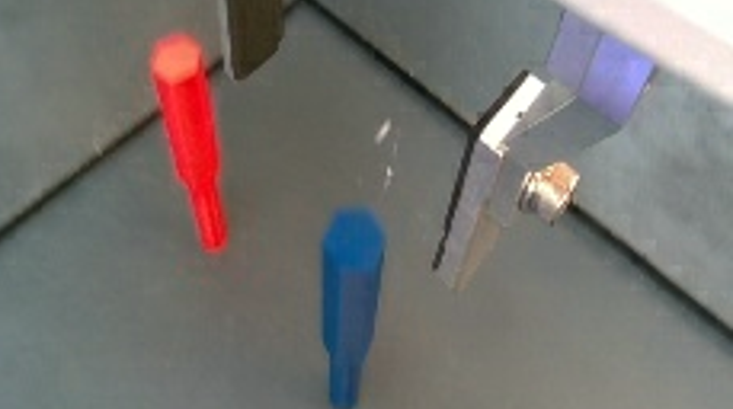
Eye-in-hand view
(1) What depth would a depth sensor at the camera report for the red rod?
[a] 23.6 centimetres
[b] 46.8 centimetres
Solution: a
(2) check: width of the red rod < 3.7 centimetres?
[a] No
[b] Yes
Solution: b
